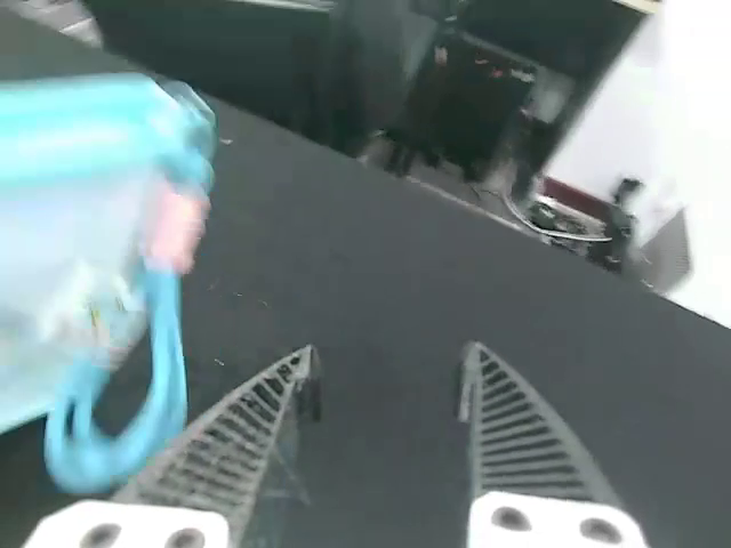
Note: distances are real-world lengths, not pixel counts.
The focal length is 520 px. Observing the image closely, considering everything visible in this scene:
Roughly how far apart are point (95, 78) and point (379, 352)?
1.188 ft

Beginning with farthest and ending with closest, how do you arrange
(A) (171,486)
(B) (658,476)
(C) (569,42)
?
1. (C) (569,42)
2. (B) (658,476)
3. (A) (171,486)

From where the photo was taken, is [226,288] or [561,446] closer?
[561,446]

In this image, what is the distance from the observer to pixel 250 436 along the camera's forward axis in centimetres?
10.0

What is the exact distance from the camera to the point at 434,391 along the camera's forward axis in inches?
13.72

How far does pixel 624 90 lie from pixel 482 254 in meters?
1.19

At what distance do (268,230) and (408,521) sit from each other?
22.7 cm

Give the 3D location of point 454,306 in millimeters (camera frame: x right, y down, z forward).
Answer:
(73, 29, 396)

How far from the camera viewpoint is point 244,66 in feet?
2.42

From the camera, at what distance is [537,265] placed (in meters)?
0.44

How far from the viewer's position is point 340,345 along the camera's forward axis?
0.35m

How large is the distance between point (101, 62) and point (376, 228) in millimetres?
308

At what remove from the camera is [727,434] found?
0.38 m

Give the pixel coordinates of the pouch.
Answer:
(81, 218)

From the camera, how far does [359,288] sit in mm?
388

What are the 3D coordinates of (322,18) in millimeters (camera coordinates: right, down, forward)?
(-47, -324, 676)

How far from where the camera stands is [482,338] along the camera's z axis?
0.38 metres

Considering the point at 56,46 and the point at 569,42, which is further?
the point at 569,42
